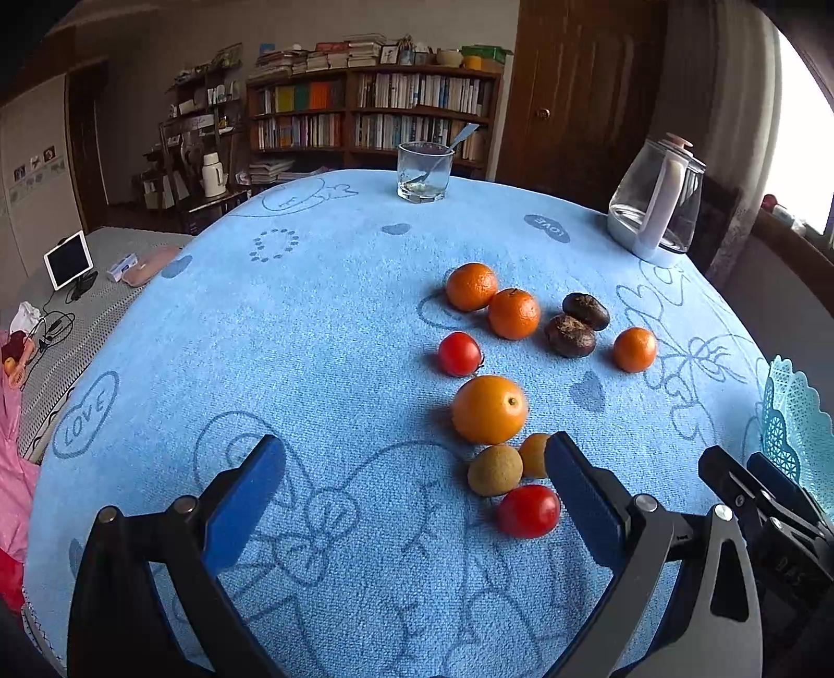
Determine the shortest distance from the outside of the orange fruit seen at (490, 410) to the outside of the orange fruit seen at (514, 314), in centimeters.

7

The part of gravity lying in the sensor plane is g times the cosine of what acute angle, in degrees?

45

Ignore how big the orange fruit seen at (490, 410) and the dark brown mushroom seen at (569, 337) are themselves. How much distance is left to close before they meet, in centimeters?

8

